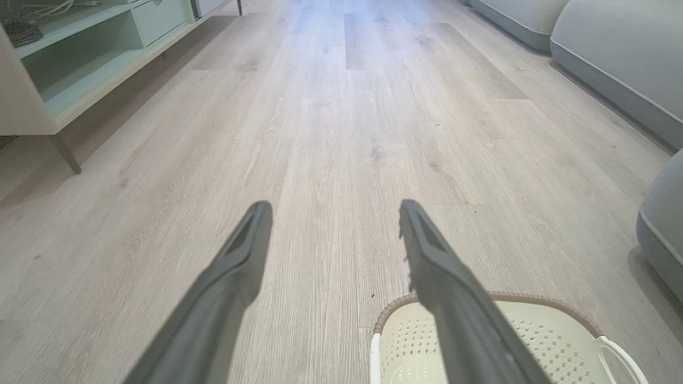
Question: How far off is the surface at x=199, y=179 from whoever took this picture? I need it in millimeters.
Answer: 903 mm

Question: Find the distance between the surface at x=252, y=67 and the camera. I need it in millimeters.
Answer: 1541 mm

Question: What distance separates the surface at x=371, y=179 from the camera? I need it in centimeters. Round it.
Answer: 90 cm

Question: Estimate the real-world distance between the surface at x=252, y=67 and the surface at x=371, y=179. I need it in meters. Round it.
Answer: 1.01 m

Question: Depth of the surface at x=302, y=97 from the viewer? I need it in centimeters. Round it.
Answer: 129 cm

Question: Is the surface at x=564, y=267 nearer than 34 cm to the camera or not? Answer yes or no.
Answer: no

